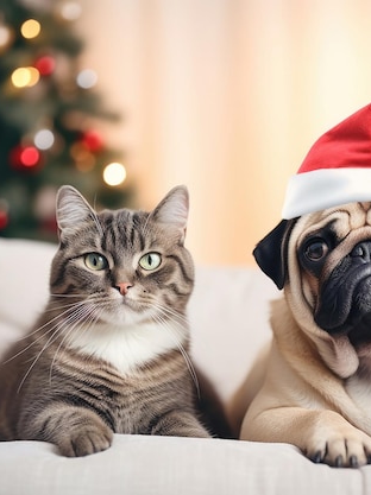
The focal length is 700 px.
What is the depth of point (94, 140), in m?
3.04
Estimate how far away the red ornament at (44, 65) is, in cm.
295.8
